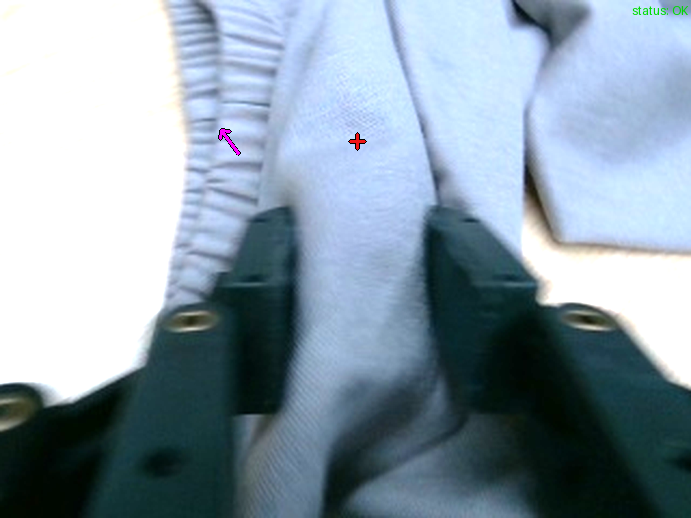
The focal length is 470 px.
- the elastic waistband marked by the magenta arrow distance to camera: 5.4 inches
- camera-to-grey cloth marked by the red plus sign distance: 4.5 inches
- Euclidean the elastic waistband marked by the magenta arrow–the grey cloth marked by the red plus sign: 1.8 inches
